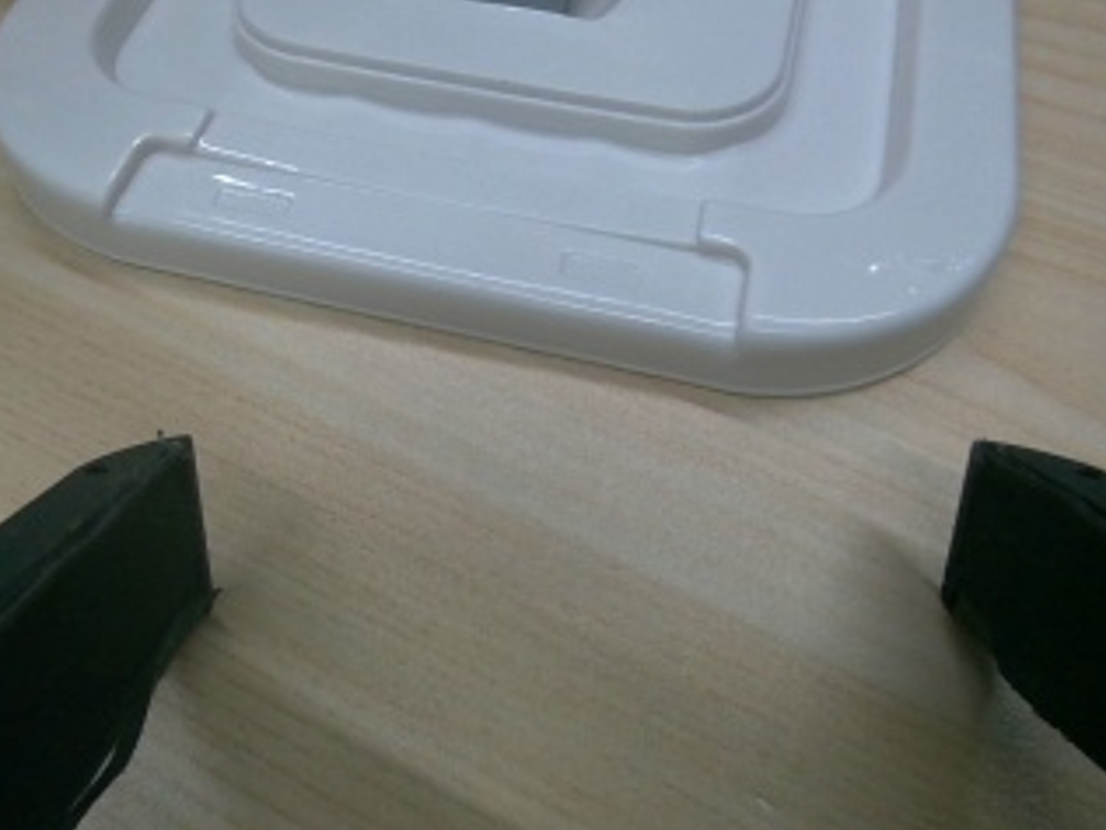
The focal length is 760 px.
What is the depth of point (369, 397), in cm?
11.0
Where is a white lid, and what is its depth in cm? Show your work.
Location: (537, 187)
Opposite edges: (26, 194), (1016, 194)
Span in pixels = 1016 - 26 = 990 px
True span ≈ 15.0 cm
Distance from the camera = focal length · true span / span in pixels = 760 · 15.0 / 990 = 11.5 cm
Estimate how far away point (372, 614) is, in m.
0.096
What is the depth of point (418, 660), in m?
0.094
